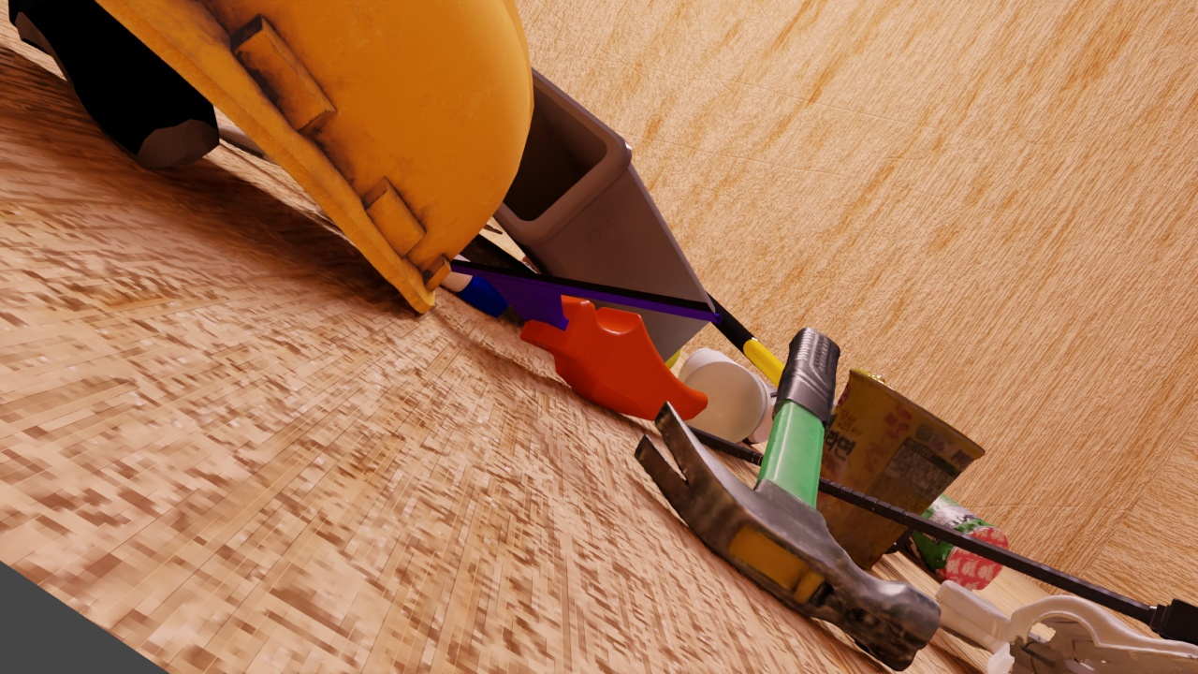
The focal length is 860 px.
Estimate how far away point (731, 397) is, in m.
0.73
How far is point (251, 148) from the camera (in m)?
0.58
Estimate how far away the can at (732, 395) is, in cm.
93.1
